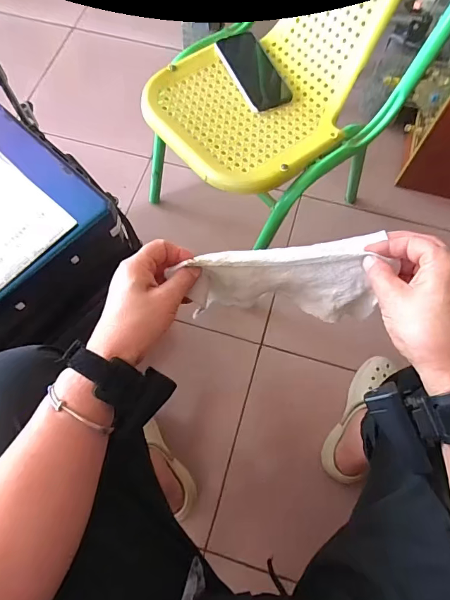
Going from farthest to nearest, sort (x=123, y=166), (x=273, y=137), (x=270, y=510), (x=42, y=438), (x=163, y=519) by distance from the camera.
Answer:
(x=123, y=166) → (x=270, y=510) → (x=273, y=137) → (x=163, y=519) → (x=42, y=438)

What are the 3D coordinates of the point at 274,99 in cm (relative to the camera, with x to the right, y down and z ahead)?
(8.5, -34.0, 67.0)

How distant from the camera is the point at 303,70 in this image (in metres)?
0.684

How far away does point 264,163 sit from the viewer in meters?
0.607

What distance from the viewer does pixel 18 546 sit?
10.46 inches

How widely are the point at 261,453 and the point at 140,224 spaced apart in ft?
2.118

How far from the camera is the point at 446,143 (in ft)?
2.752

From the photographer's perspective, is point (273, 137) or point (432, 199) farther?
point (432, 199)

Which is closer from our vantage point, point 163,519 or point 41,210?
point 163,519

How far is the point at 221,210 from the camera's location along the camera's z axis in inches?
42.60

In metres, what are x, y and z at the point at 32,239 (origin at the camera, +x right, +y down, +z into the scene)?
(-0.247, -0.077, 0.505)

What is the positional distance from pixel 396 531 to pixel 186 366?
0.831 m

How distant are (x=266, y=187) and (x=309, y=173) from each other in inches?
2.96

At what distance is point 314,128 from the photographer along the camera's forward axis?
64.3 cm

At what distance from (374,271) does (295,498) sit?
742mm

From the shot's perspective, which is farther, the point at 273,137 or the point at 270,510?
the point at 270,510

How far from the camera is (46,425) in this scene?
0.989 ft

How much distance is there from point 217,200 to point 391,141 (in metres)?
0.477

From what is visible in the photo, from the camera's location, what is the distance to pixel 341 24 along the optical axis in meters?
0.632

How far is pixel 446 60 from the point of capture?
0.868 meters

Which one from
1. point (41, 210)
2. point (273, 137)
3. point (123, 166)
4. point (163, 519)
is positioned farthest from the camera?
point (123, 166)

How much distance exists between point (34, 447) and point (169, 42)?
4.668ft

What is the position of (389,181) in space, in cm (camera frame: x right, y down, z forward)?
(42.0, -30.3, 100.5)
